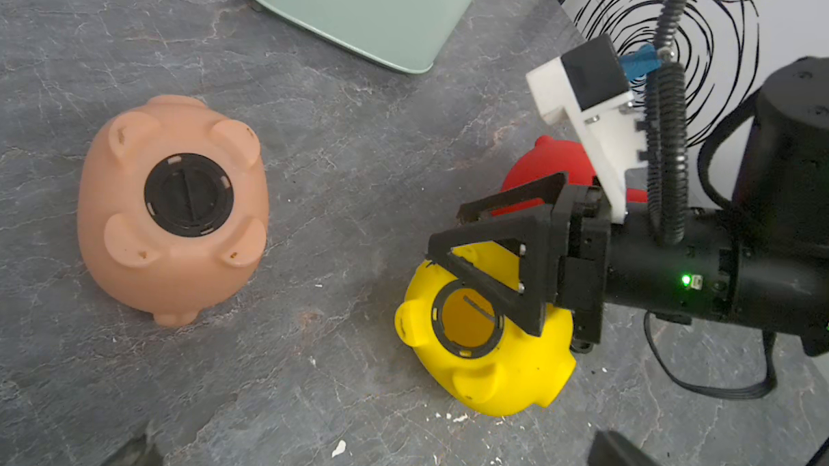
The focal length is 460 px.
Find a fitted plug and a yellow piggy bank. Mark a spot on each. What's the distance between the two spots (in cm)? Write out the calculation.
Fitted plug: at (189, 195), depth ≈ 24.1 cm
Yellow piggy bank: at (495, 351), depth ≈ 28.3 cm
Offset across the image ≈ 19.4 cm
Depth offset = 28.3 - 24.1 = 4.2 cm
Distance = sqrt(offset across the image^2 + depth offset^2) = sqrt(19.4^2 + 4.2^2) = 19.8 cm
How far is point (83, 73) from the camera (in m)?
0.36
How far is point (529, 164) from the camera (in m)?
0.42
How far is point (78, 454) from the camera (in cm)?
24.2
